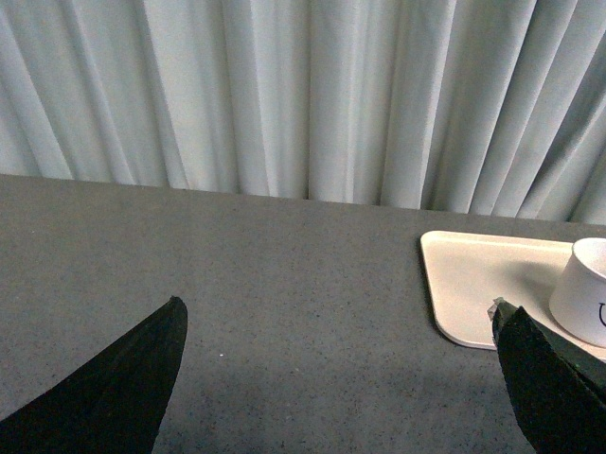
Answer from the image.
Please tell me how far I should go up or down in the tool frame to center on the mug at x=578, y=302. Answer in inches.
For the arm to point straight at the mug at x=578, y=302, its up/down shift in gripper coordinates is 7.3 in down.
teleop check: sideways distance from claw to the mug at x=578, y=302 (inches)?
Roughly 10.9 in to the right for the mug at x=578, y=302.
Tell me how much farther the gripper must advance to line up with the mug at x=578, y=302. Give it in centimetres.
The mug at x=578, y=302 is 22.1 cm ahead.
